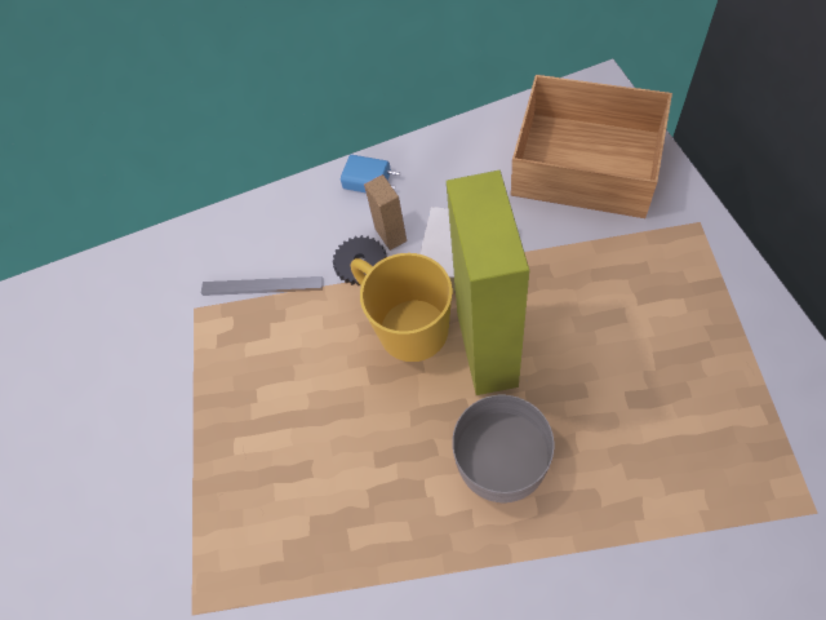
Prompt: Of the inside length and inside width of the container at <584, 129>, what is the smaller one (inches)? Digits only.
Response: 4.6

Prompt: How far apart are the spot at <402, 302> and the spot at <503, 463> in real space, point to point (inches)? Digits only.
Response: 7.7

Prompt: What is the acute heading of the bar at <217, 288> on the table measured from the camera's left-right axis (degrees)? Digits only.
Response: 0

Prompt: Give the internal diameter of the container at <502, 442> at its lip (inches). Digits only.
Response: 3.4

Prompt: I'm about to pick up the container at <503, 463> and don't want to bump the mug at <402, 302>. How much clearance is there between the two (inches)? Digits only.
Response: 2.9

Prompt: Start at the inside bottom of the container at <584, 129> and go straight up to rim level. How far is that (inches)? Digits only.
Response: 2.4

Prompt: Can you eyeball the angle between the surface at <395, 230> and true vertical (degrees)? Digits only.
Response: 0

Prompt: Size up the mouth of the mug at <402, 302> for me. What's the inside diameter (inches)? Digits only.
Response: 3.2

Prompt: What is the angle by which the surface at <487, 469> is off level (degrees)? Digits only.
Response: 0

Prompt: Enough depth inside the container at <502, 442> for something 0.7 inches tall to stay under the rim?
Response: yes

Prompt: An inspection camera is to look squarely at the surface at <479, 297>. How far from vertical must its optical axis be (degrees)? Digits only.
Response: 90

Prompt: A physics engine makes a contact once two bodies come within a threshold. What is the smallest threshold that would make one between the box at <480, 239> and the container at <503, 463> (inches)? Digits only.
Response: 0.8

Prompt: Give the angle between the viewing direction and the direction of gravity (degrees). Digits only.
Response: 28

